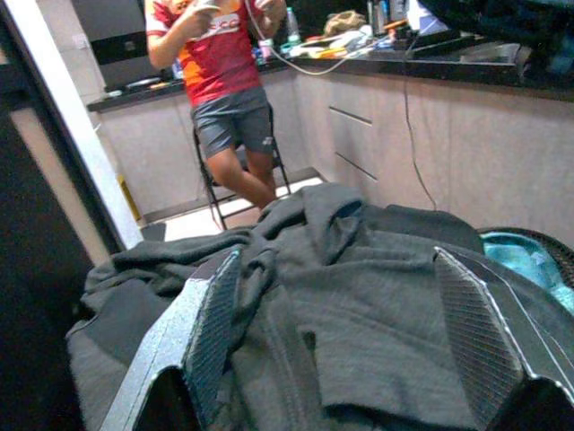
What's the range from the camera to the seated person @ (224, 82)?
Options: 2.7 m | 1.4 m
1.4 m
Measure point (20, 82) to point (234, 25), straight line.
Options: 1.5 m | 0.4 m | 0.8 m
0.8 m
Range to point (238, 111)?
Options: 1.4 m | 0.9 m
1.4 m
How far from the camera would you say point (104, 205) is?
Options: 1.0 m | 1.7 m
1.0 m
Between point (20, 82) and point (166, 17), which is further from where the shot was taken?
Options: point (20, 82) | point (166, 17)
point (166, 17)
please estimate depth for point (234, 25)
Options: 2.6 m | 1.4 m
1.4 m
